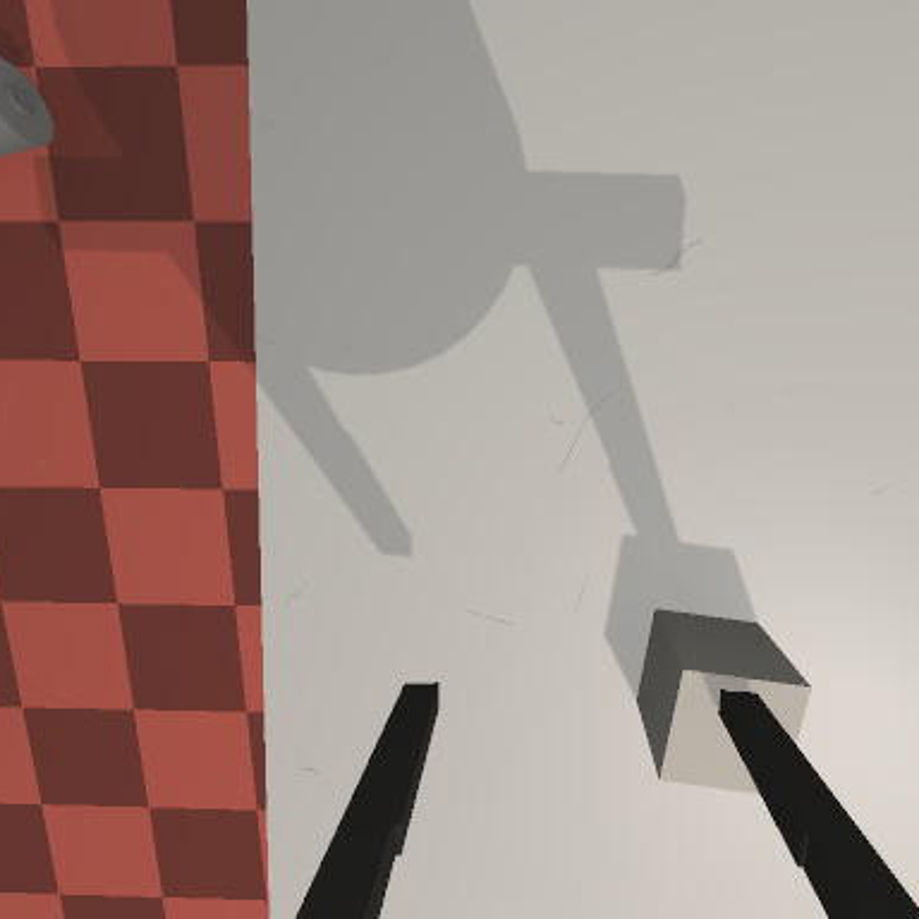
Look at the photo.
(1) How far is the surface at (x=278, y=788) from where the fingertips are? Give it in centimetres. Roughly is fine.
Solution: 11
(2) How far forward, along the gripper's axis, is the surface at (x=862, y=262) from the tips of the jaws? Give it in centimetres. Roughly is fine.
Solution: 3
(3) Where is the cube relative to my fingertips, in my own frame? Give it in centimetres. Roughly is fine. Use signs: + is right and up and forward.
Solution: (3, 0, 0)
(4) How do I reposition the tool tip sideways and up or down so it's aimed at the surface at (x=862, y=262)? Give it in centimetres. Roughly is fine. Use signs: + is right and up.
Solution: (7, 10)
